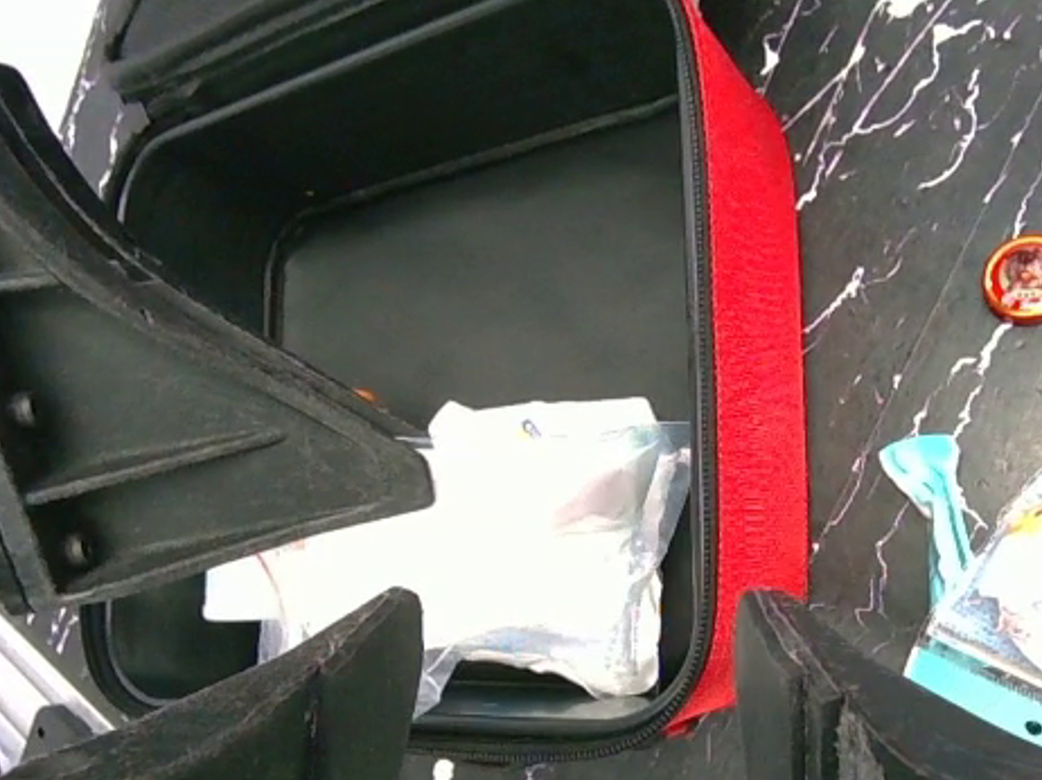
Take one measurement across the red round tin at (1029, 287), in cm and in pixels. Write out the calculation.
Physical size ≈ 2.6 cm
Opposite edges: (1029, 235), (1029, 323)
Size in the image = 323 - 235 = 88 px
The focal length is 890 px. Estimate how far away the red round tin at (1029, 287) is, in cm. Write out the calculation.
Distance = focal length * physical size / size in the image = 890 * 2.6 / 88 = 26.3 cm
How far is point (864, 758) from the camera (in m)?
0.077
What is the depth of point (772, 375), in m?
0.258
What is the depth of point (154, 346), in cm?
17.2
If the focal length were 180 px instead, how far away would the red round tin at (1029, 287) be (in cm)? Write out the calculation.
Distance = focal length * physical size / size in the image = 180 * 2.6 / 88 = 5.3 cm
